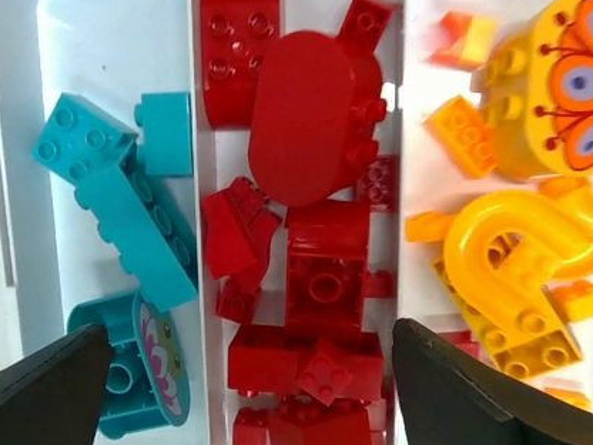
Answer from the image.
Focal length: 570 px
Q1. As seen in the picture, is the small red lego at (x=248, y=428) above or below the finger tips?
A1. below

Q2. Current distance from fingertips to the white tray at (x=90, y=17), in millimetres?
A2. approximately 173 mm

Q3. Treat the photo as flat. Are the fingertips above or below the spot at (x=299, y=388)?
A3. above

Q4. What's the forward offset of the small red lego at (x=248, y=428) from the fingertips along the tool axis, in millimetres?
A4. approximately 25 mm

